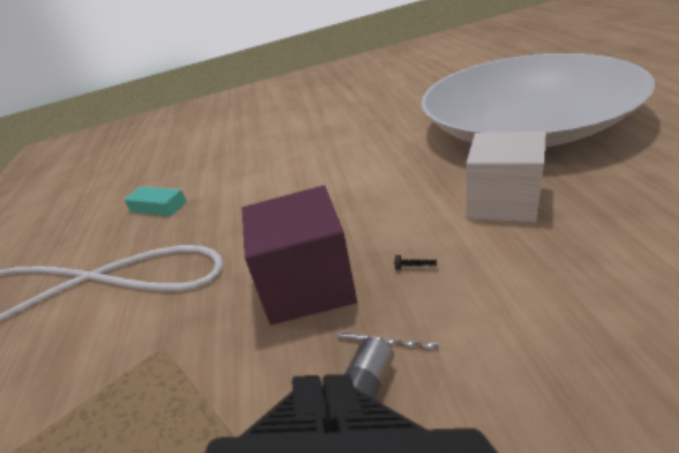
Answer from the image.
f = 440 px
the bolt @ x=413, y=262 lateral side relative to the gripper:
right
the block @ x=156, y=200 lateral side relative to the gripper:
left
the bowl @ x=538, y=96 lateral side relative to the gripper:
right
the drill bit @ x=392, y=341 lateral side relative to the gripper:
right
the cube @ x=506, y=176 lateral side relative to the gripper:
right
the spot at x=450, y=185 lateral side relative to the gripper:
right
